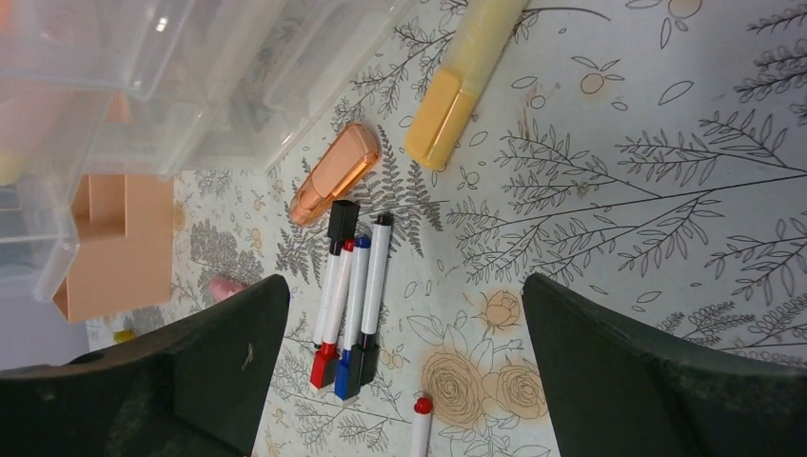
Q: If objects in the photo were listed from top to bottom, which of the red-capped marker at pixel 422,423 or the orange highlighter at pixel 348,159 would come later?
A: The red-capped marker
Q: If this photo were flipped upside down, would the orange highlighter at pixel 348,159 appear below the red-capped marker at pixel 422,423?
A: Yes
